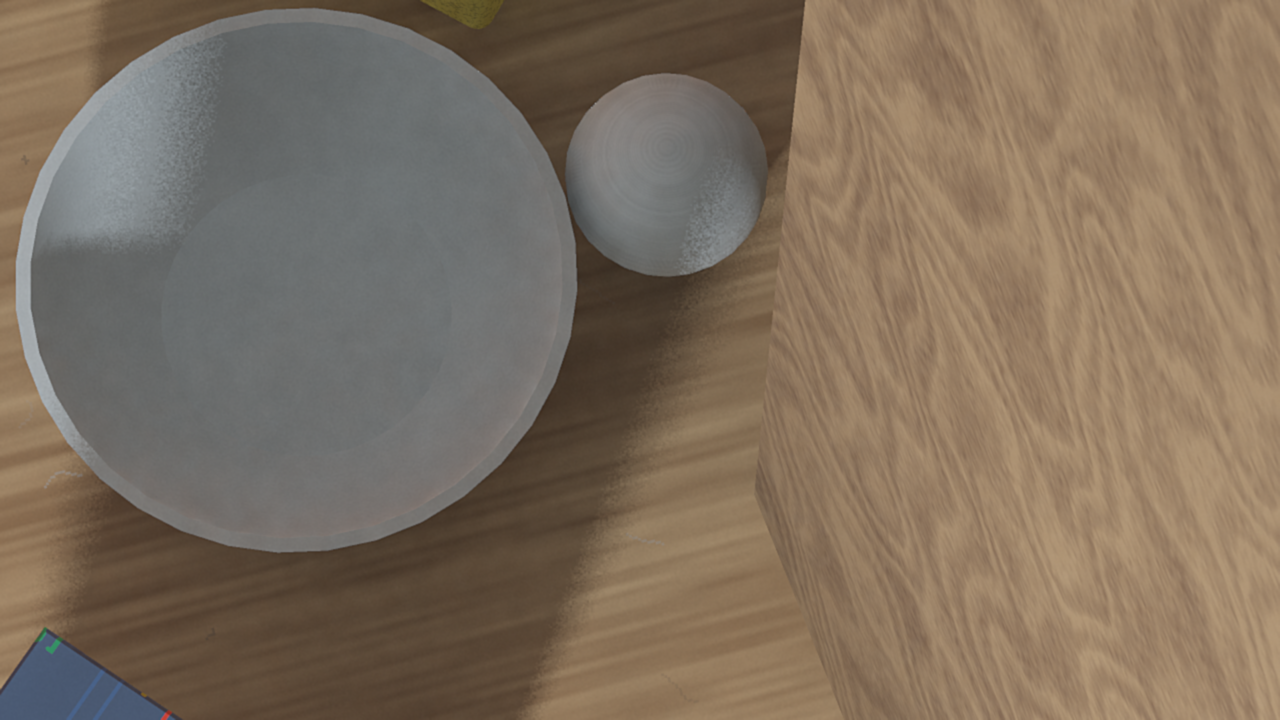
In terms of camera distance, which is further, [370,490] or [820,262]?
[370,490]

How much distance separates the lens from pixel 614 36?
1.074m

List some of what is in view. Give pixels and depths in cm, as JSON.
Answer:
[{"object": "bowl", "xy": [296, 280], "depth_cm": 105.7}]

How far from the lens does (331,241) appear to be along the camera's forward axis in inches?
41.70

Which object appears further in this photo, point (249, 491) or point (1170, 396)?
point (249, 491)

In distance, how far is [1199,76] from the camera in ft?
1.573

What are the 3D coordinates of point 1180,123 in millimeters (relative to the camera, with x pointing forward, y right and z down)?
(496, 54, -24)

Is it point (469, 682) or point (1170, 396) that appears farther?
point (469, 682)

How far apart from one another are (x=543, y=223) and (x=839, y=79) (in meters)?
0.329

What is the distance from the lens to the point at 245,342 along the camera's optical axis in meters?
1.054

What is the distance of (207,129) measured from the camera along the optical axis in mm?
1055

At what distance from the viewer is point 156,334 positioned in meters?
1.054

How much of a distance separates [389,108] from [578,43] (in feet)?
0.155

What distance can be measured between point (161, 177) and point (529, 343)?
0.289 feet

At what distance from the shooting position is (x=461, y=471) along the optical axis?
1025 millimetres

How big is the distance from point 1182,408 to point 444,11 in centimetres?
53.8

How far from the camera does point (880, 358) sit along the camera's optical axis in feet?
2.551

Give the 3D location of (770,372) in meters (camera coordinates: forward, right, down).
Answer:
(0.935, 0.025, 0.002)
